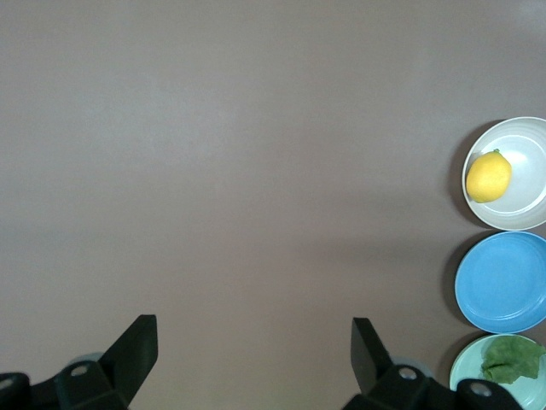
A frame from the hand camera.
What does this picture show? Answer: A robot's black gripper is over a plain greyish-beige surface, with a white dish holding a lemon, an empty blue plate and a pale green plate holding a leafy green item along the right side.
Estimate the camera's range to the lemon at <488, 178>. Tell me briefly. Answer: Depth: 53.5 centimeters.
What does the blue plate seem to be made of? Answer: Plastic or glazed ceramic
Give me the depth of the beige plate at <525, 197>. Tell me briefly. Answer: 59.1 centimeters from the camera.
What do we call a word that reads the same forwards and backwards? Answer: It is called a palindrome.
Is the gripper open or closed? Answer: Open
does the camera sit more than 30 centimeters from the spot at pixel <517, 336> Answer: yes
